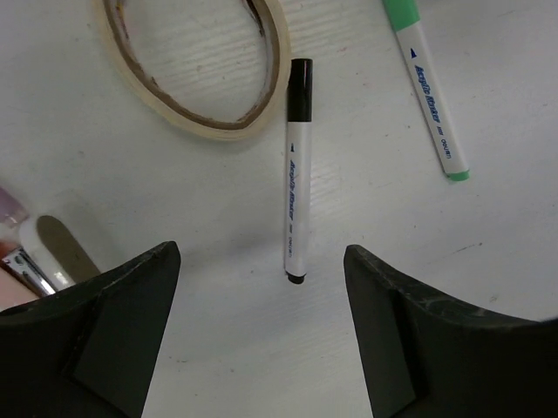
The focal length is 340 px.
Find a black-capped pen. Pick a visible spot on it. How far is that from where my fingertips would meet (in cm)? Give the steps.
Where the fingertips would meet: at (260, 250), depth ≈ 14.9 cm
Black-capped pen: at (296, 173), depth ≈ 18.3 cm
Ahead = object depth − fingertip depth = 18.3 − 14.9 = 3.4 cm
Right of the fingertips ≈ 1.8 cm
Down from the fingertips ≈ -3.7 cm
Total distance = √(ahead² + right² + down²) = √(3.4² + 1.8² + (-3.7)²) = 5.3 cm
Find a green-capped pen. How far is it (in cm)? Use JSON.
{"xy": [429, 87], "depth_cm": 18.1}
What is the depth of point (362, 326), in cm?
11.9
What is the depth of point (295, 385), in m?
0.236
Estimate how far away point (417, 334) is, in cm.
7.3
